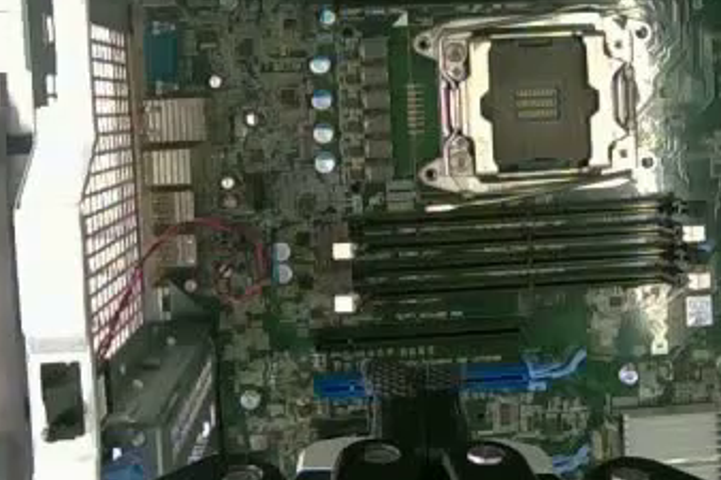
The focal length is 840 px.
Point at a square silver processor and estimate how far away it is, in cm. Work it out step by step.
Pixel: (536, 90)
Edge pixels: (440, 104), (636, 98)
Span in pixels = sqrt((636 - 440)^2 + (104 - 98)^2) = 196 px
True span ≈ 8.4 cm
Distance from the camera = focal length * true span / span in pixels = 840 * 8.4 / 196 = 36.0 cm
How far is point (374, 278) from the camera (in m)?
0.358
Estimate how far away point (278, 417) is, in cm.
36.3
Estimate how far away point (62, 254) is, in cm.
20.7
